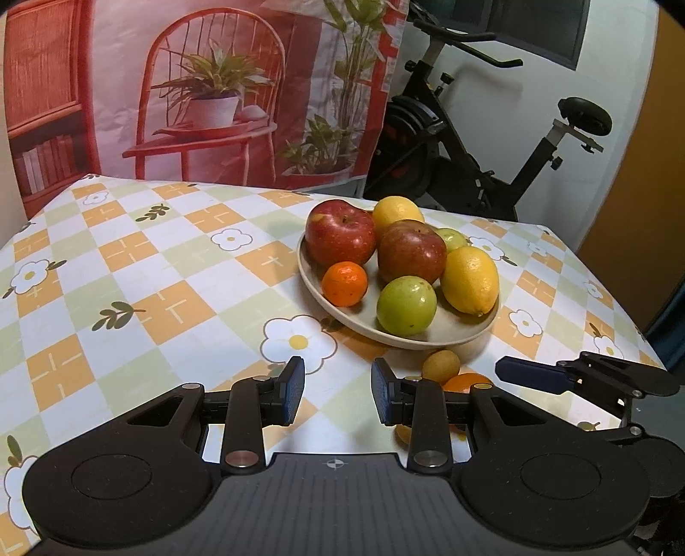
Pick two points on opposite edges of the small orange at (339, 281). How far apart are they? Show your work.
True span ≈ 3.6 cm
Edge pixels: (325, 273), (364, 295)
Span in pixels = sqrt((364 - 325)^2 + (295 - 273)^2) = 45 px
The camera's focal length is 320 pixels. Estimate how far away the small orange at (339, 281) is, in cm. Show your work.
Distance = focal length * true span / span in pixels = 320 * 3.6 / 45 = 25.6 cm
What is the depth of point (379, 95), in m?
1.05
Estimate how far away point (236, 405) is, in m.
0.09
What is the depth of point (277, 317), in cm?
25.0
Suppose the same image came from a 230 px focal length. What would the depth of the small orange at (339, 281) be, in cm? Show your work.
Distance = focal length * true span / span in pixels = 230 * 3.6 / 45 = 18.4 cm
